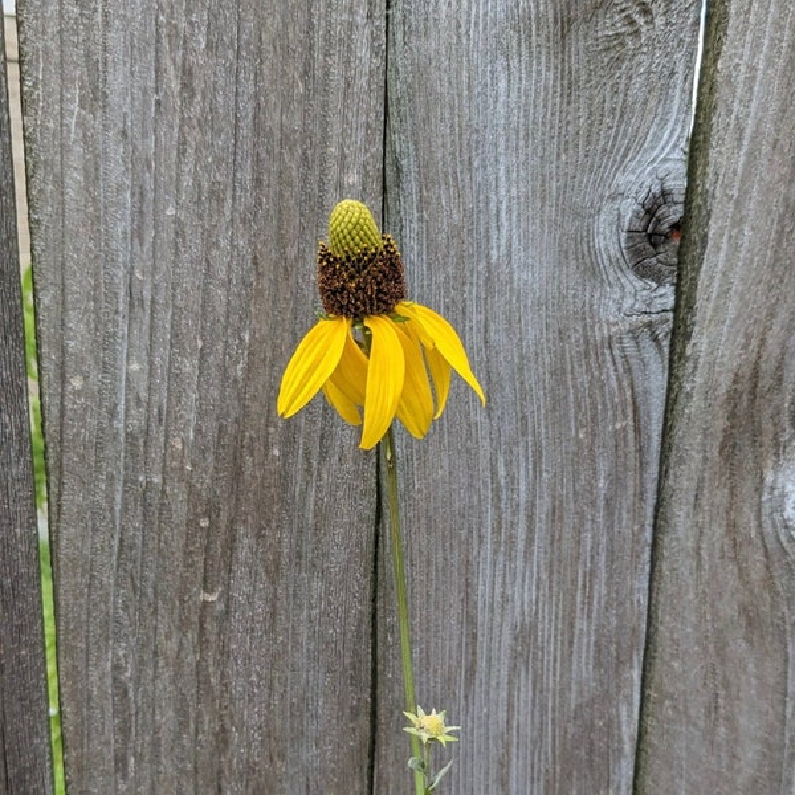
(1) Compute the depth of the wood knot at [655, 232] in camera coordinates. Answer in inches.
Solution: 19.9
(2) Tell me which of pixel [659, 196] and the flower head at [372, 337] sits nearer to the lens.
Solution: flower head at [372, 337]
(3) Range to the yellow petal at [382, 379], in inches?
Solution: 14.7
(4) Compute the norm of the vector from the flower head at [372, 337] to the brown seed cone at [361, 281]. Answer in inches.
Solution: 0.9
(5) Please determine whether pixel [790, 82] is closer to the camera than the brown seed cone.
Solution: No.
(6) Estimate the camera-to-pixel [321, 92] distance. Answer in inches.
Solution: 19.3
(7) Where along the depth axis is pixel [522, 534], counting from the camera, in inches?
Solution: 21.2
